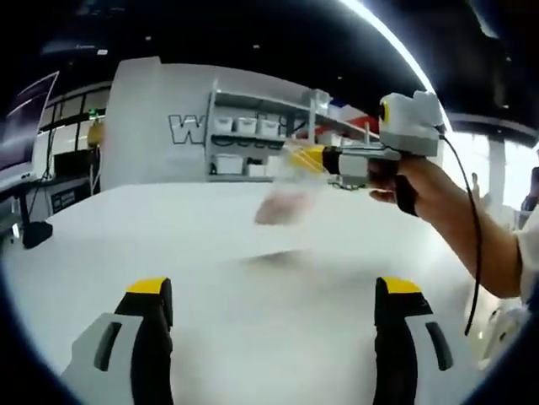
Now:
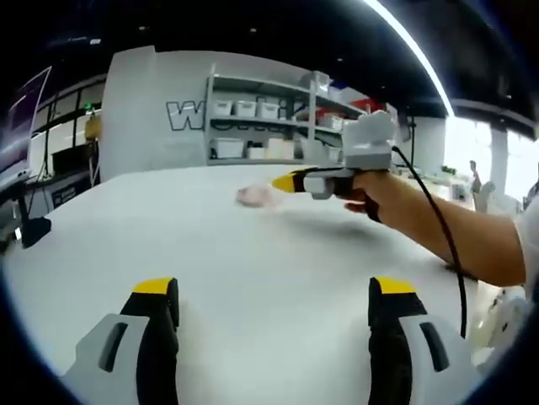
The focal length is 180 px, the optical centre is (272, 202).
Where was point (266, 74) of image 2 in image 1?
[267, 91]
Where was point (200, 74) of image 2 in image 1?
[202, 89]
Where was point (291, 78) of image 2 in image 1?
[292, 96]
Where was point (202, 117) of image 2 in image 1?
[203, 132]
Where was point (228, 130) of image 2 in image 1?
[229, 146]
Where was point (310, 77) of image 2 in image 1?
[310, 95]
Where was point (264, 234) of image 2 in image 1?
[261, 251]
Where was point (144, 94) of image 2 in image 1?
[147, 105]
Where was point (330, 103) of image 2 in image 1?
[329, 121]
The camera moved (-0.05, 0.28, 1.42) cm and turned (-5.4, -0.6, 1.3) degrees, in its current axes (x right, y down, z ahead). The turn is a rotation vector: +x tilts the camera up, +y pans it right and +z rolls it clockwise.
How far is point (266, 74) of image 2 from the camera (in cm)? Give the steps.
In image 1: (267, 91)
Lens distortion: too large to triangulate
Depth by eye ≈ 258.6 cm
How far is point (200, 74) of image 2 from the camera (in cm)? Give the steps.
In image 1: (202, 89)
Lens distortion: too large to triangulate
Depth by eye ≈ 208.8 cm
